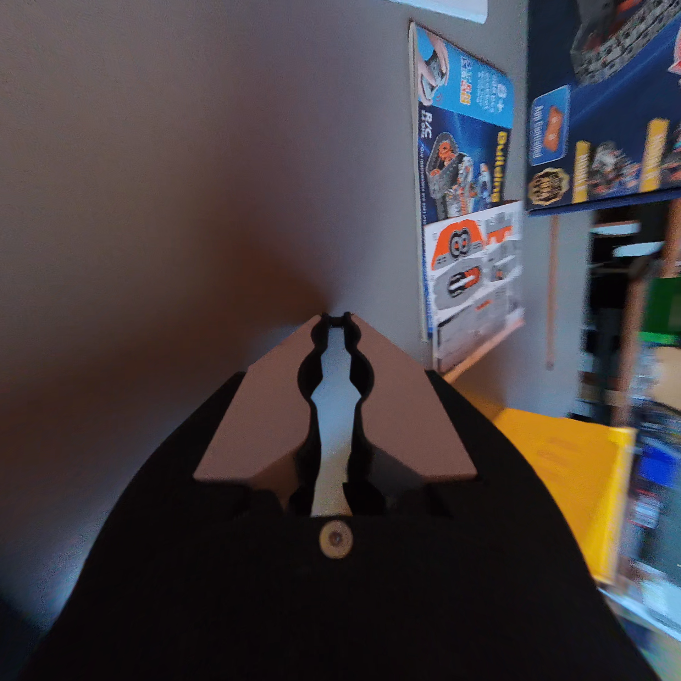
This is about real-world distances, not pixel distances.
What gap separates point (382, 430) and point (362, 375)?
2.9 cm

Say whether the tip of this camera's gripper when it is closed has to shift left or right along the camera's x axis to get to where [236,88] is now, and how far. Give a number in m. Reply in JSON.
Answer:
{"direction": "left", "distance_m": 0.039}

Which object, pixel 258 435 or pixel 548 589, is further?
pixel 258 435

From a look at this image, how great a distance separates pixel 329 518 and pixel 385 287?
5.83 inches

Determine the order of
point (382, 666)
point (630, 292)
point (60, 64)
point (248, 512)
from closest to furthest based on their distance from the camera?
point (382, 666), point (248, 512), point (60, 64), point (630, 292)

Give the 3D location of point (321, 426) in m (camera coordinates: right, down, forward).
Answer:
(-0.011, 0.050, 0.167)

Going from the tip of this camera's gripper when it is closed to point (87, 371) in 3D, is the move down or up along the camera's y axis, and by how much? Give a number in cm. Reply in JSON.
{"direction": "down", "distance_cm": 2.4}

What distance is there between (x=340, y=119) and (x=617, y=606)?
486.1 cm

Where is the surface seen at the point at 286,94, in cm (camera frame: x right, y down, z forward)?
(-2.3, -10.7, 12.4)

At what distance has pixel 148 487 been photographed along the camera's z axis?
0.06m

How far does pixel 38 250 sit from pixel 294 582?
0.11 meters

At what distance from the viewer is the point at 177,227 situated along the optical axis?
0.351 ft

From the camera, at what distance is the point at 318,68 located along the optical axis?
0.13 metres

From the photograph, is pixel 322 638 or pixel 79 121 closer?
pixel 322 638

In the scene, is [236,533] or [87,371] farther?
[87,371]

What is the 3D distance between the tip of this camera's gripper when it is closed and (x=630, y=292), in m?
1.75

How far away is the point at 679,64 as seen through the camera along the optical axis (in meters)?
0.19

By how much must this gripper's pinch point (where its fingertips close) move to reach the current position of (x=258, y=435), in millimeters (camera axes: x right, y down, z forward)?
(-20, 38, -80)

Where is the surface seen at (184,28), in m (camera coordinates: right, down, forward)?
(-0.054, -0.108, 0.099)

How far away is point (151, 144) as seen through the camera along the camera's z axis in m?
0.10

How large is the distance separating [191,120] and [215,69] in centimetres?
2.2

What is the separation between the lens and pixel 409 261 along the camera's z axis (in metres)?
0.19

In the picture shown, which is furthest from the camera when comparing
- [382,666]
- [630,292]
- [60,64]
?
[630,292]

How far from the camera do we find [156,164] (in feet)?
0.33

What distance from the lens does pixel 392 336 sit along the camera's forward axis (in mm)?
194

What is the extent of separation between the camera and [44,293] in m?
0.09

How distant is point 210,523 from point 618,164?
351 millimetres
